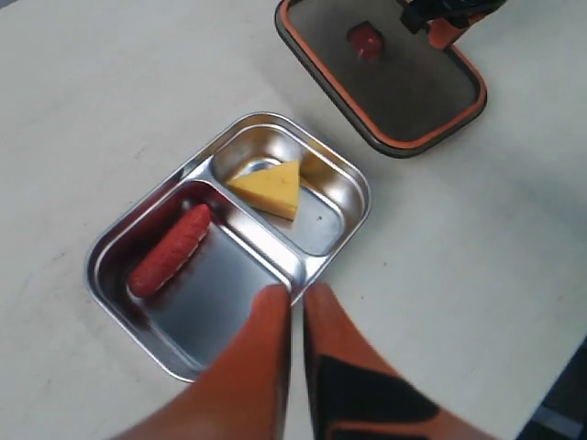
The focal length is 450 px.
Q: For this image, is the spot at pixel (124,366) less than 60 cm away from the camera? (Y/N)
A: Y
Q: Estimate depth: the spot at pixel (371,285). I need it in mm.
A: Roughly 415 mm from the viewpoint.
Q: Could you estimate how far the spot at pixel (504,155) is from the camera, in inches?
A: Maybe 19.3 in.
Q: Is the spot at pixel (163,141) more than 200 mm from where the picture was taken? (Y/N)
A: Y
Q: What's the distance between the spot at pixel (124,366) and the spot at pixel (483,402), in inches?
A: Estimated: 11.6 in.
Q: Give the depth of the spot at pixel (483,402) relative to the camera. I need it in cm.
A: 37.6 cm from the camera.
